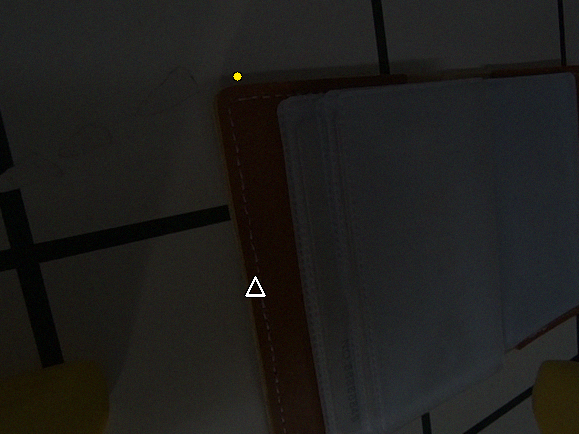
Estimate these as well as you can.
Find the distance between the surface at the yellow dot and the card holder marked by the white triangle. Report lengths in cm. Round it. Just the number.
5
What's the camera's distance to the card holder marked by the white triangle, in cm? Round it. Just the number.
11
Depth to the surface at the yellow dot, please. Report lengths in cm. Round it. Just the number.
11
